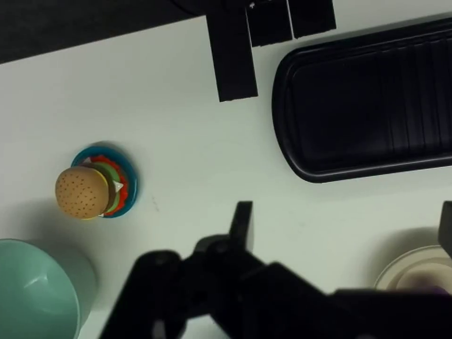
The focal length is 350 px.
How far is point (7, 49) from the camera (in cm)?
122.6
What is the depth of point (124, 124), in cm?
45.5
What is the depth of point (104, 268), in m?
0.495
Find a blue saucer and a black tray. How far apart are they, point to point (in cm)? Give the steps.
Blue saucer: at (130, 181), depth ≈ 45.4 cm
Black tray: at (336, 117), depth ≈ 40.4 cm
Gap in the image plane ≈ 27.2 cm
Depth gap = 45.4 − 40.4 = 5.0 cm
Total distance = √(gap in the image plane² + depth gap²) = √(27.2² + 5.0²) = 27.7 cm
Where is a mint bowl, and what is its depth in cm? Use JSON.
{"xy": [16, 291], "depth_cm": 47.1}
